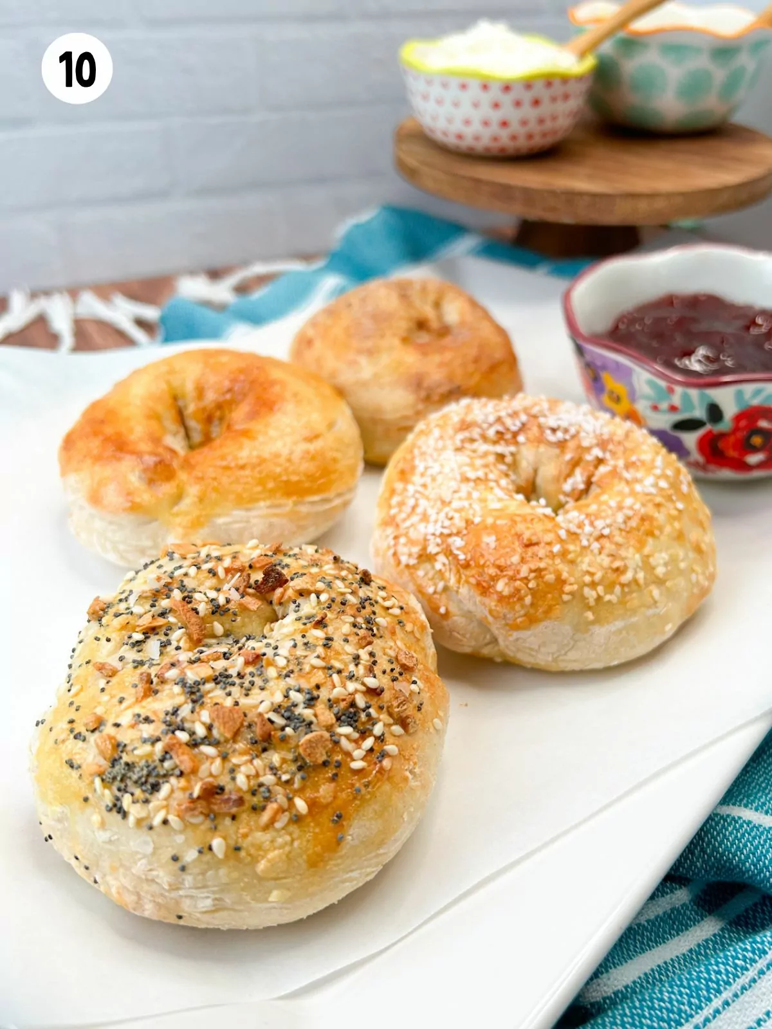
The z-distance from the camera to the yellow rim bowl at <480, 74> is 0.77 m.
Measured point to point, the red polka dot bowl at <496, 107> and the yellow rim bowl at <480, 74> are 0.02 m apart.
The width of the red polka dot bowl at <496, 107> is 0.09 m.
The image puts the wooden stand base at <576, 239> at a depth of 0.89 m.
